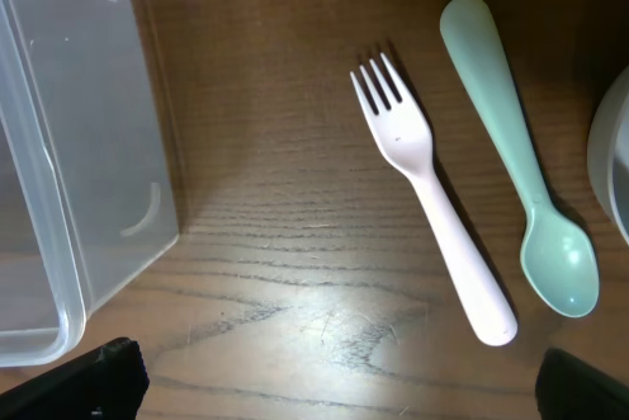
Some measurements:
To get the container near (x=36, y=165) centred in the shot as soon as possible, should the camera turn left or right?
Answer: left
Suppose the image is mirrored so that its top and bottom trade places. Is the container near (x=36, y=165) then on the left or right side?
Answer: left
